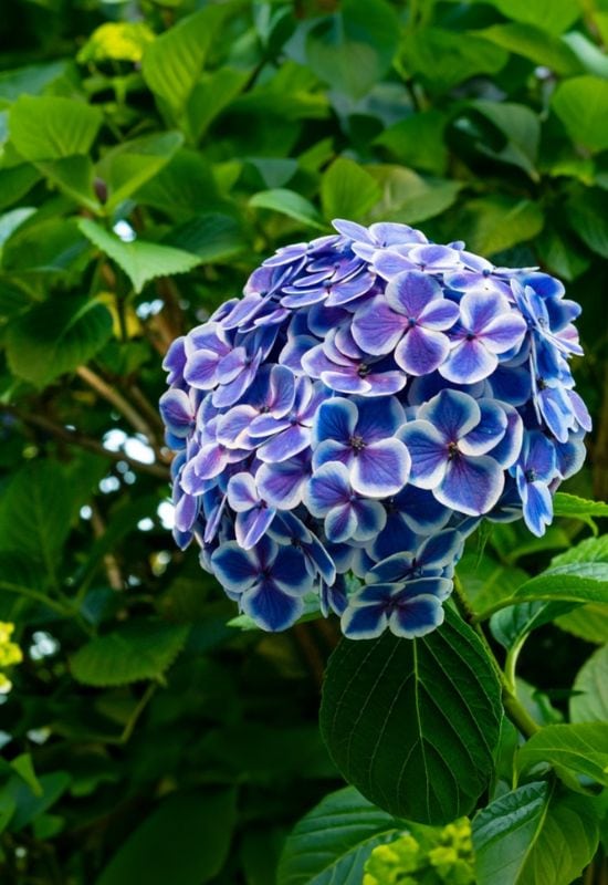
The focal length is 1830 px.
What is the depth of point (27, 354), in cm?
102.4
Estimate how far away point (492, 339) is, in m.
0.701
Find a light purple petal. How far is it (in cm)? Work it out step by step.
Position in the image: (471, 485)
Edges: (437, 498), (503, 472)
Size in the image = sqrt((503 - 437)^2 + (498 - 472)^2) = 71 px
True size: about 2.7 cm
Depth = focal length * true size / size in the image = 1830 * 2.7 / 71 = 69.6 cm
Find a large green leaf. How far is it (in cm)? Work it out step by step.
Position in the image: (413, 720)
Edges: (394, 636), (436, 822)
Size in the image = sqrt((436 - 394)^2 + (822 - 636)^2) = 191 px
True size: about 7.9 cm
Depth = focal length * true size / size in the image = 1830 * 7.9 / 191 = 75.7 cm
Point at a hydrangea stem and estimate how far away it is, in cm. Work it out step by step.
Position in the image: (503, 679)
Edges: (454, 575), (531, 736)
Size in the image = sqrt((531 - 454)^2 + (736 - 575)^2) = 178 px
True size: about 7.9 cm
Depth = focal length * true size / size in the image = 1830 * 7.9 / 178 = 81.2 cm
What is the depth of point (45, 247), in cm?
107.1
